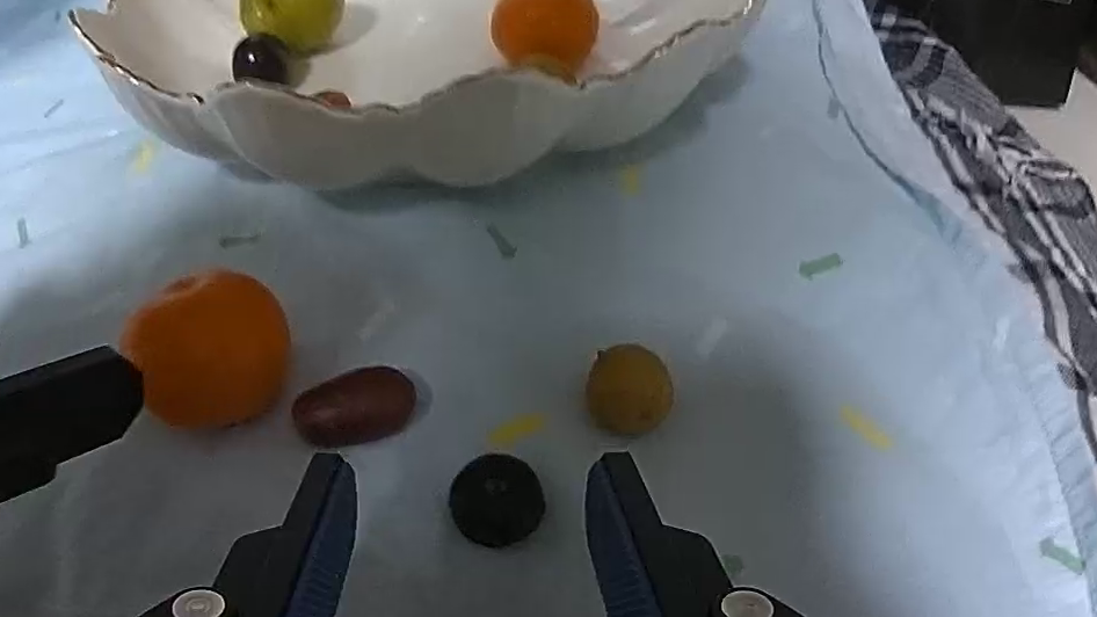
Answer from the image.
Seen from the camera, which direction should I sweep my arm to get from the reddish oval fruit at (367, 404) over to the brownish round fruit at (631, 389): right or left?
right

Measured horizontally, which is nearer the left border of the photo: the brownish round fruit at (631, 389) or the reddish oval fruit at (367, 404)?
the reddish oval fruit

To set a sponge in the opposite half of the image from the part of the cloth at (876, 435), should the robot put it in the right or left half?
left

